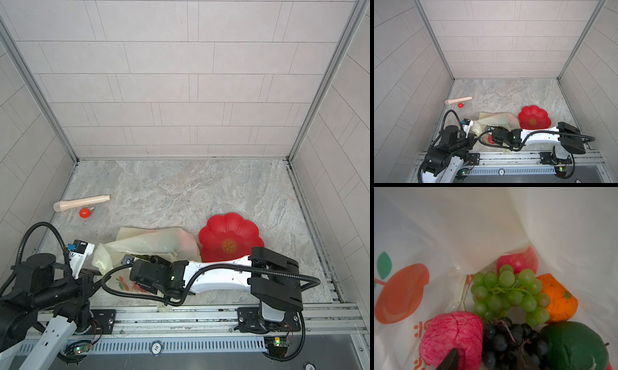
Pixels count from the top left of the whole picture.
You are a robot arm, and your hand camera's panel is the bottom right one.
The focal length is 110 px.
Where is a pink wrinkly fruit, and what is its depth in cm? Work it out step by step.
Position in the image: (452, 337)
Edge pixels: (428, 327), (481, 355)
Apparent size = √((481 − 428)² + (355 − 327)²) = 60 px
Real size ≈ 5.9 cm
Depth = focal length × real size ÷ apparent size = 110 × 5.9 ÷ 60 = 10.8 cm
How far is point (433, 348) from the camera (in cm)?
10.1
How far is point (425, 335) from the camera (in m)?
0.111
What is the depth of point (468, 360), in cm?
9.8
